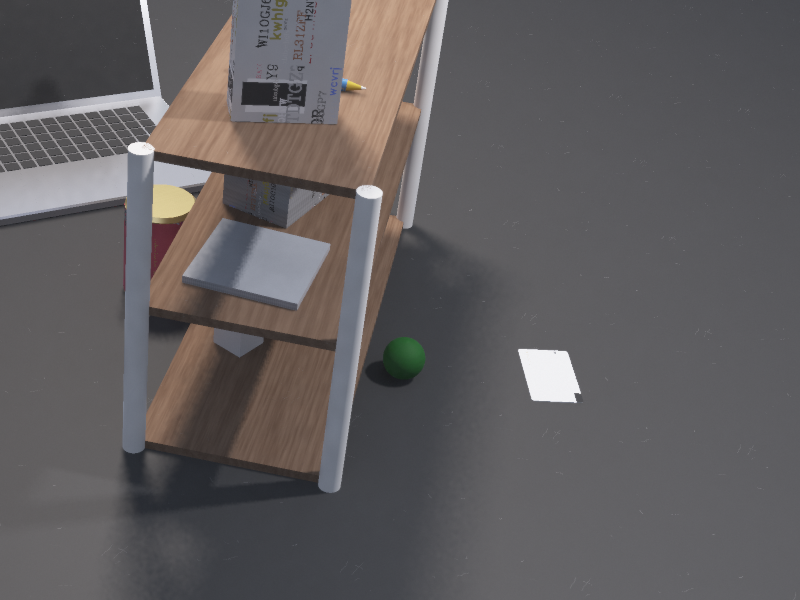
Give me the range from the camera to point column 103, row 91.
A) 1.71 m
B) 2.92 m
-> A
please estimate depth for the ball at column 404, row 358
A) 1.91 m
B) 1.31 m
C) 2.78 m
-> B
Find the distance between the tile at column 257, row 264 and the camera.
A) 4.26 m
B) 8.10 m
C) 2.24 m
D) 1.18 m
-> D
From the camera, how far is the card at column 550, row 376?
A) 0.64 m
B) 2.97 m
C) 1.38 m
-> C
